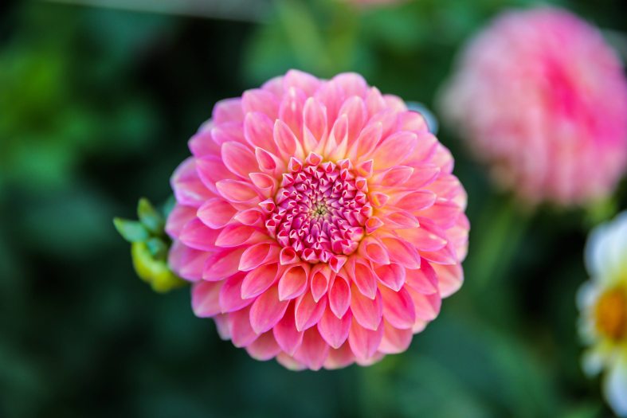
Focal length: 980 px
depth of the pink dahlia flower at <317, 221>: 33 centimetres.
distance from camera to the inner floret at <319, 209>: 33 centimetres.
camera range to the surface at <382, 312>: 31 centimetres.
